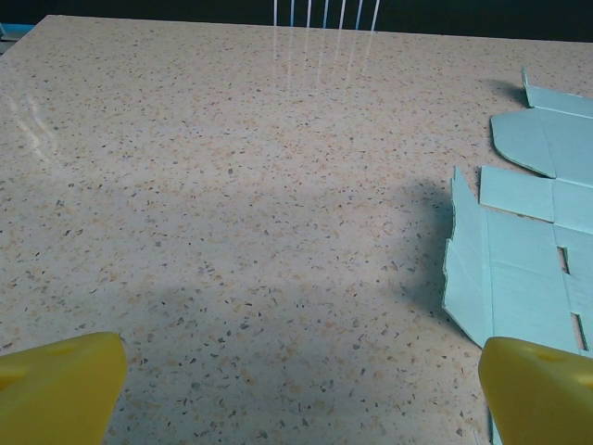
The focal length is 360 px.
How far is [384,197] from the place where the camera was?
0.763 ft

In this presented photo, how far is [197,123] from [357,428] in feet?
0.74

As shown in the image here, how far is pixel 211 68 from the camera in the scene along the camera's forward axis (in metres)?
0.33

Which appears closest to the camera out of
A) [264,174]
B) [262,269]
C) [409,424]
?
[409,424]

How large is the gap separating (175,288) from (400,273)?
11.9 centimetres

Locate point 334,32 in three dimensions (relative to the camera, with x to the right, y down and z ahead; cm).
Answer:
(4.2, -20.9, 39.8)

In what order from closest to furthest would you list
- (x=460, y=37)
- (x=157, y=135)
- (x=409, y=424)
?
(x=409, y=424)
(x=157, y=135)
(x=460, y=37)

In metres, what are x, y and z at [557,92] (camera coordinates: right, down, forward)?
(0.241, -0.120, 0.330)

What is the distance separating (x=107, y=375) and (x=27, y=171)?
204 mm

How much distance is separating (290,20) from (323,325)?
0.36 metres

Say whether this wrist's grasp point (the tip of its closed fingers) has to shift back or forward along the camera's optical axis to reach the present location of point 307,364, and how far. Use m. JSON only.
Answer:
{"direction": "forward", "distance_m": 0.068}

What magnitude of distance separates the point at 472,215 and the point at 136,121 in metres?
0.24

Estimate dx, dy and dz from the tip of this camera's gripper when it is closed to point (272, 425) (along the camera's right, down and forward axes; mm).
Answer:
(-11, 47, 51)

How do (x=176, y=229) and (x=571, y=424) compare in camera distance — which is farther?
(x=176, y=229)

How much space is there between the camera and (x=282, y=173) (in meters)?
0.24

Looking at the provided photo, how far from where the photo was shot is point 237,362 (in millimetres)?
160

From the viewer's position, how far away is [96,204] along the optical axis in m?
0.22

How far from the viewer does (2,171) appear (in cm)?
22.9

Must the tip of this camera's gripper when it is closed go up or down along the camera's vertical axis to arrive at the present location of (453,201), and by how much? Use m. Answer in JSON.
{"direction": "up", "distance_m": 0.045}

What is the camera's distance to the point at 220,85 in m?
0.31

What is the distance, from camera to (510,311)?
0.18 metres

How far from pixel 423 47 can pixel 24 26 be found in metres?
0.44

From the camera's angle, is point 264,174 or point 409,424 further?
point 264,174

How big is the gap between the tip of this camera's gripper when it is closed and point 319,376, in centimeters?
7.3

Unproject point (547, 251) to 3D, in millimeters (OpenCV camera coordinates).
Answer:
(147, 17, 210)

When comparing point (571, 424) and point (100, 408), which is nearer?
point (571, 424)

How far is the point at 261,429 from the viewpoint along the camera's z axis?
143mm
